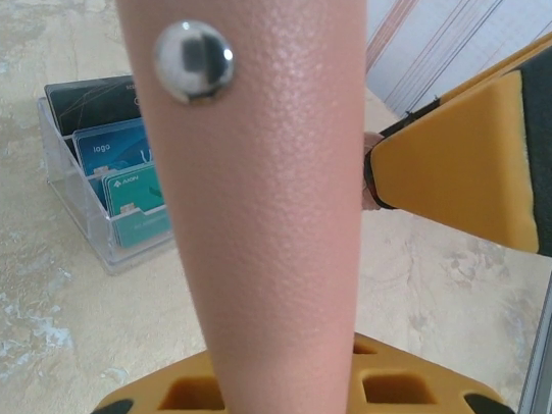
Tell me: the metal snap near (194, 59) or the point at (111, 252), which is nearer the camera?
The metal snap near (194, 59)
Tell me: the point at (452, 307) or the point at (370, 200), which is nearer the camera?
The point at (370, 200)
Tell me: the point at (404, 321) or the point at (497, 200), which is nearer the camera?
The point at (497, 200)
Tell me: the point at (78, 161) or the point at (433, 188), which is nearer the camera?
The point at (433, 188)
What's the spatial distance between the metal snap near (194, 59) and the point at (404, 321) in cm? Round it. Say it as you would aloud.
Thirty-nine centimetres
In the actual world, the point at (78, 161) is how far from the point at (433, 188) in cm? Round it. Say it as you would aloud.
Twenty-six centimetres
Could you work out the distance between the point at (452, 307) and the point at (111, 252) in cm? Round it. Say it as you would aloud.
Thirty-four centimetres
